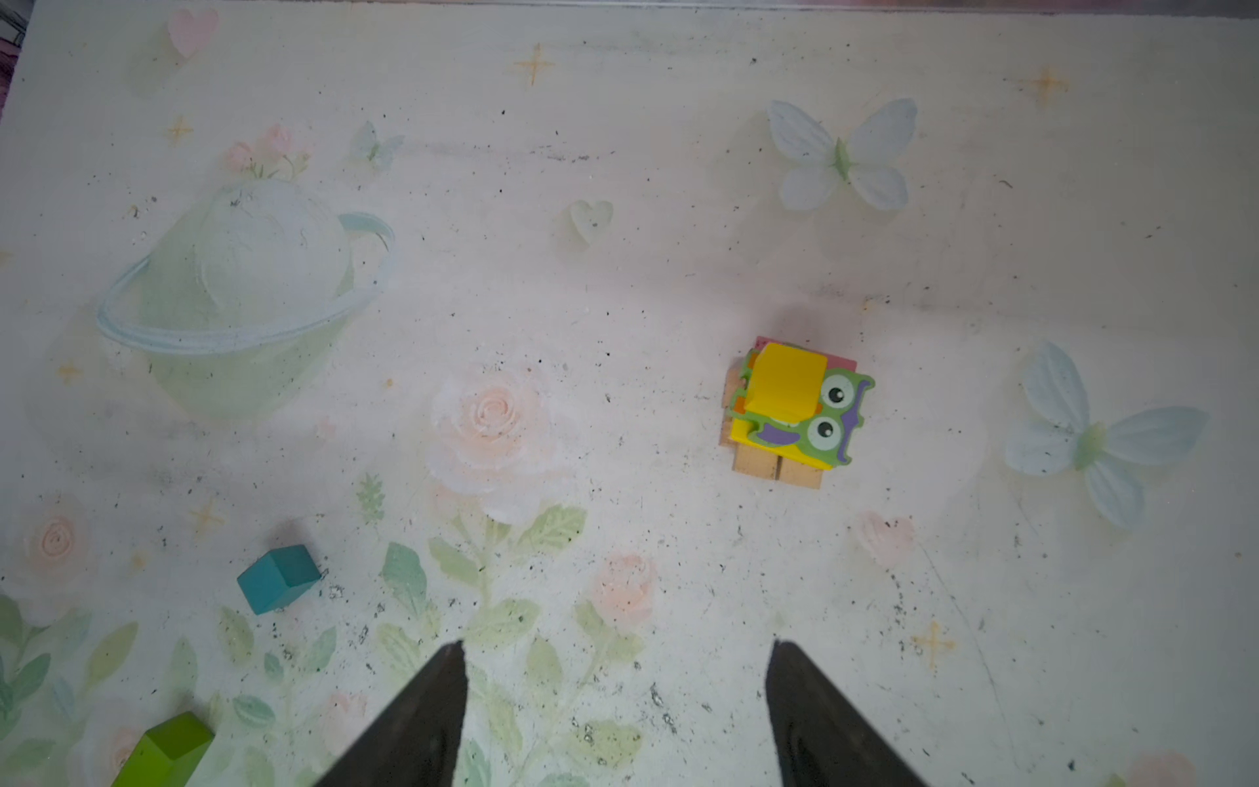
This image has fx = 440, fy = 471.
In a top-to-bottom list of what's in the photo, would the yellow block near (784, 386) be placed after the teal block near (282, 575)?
no
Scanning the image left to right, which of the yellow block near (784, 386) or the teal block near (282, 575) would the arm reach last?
the yellow block
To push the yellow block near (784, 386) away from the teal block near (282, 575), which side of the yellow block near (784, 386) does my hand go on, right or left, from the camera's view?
left
